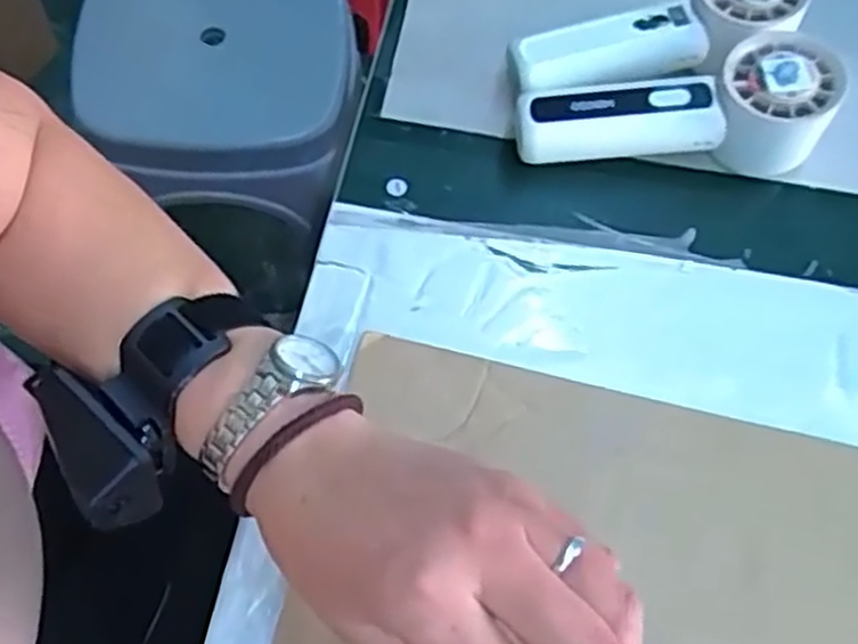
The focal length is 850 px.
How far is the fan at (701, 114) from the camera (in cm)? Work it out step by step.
Endpoints: (514, 106), (840, 106)
True span ≈ 17.0 cm
Span in pixels = 840 - 514 = 326 px
Distance from the camera = focal length · true span / span in pixels = 850 · 17.0 / 326 = 44.3 cm
